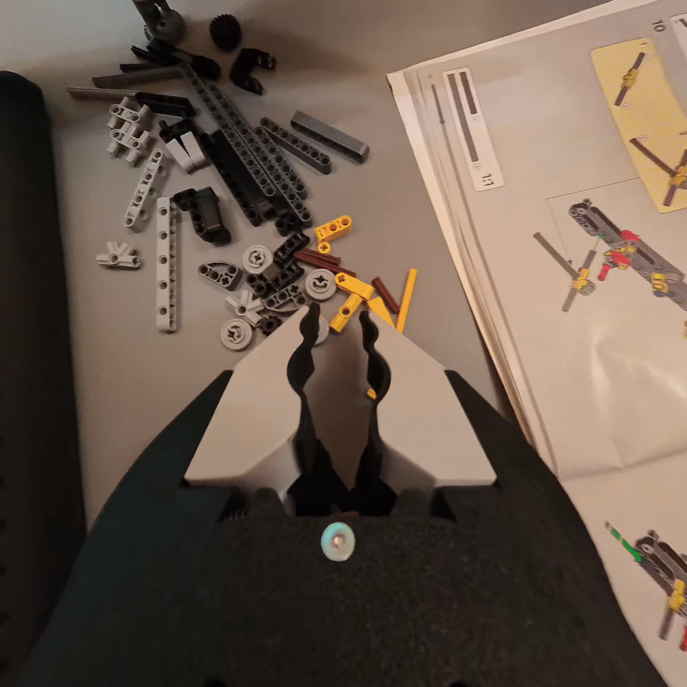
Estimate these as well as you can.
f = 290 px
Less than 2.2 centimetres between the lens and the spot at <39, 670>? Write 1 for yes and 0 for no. 0
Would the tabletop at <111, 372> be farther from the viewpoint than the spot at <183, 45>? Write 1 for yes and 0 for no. 0
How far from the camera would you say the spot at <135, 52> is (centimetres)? The spot at <135, 52> lies at roughly 20.3 centimetres from the camera.
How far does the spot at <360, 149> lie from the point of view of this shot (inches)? The spot at <360, 149> lies at roughly 7.0 inches from the camera.
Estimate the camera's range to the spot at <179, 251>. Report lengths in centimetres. The spot at <179, 251> sits 18.5 centimetres from the camera.
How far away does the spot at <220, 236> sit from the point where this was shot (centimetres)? The z-distance from the camera to the spot at <220, 236> is 17.6 centimetres.
